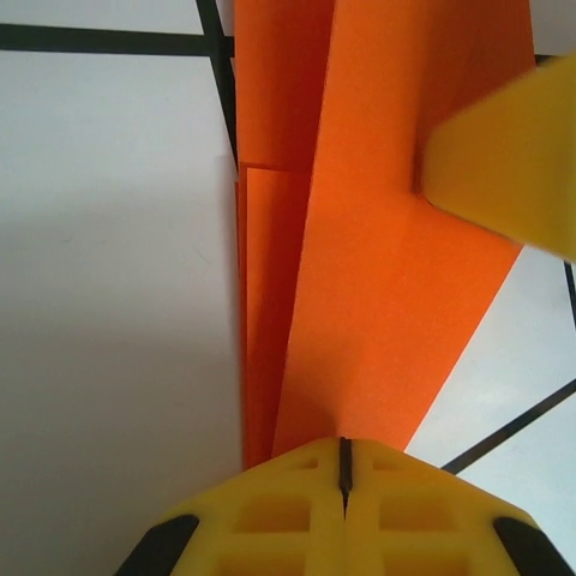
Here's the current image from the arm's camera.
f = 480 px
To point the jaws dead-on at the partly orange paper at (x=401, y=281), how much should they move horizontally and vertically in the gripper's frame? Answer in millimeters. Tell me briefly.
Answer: The offset is 12 millimetres right and 29 millimetres up.
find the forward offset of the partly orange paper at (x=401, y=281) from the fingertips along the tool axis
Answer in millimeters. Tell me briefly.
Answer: About 23 millimetres along the axis.
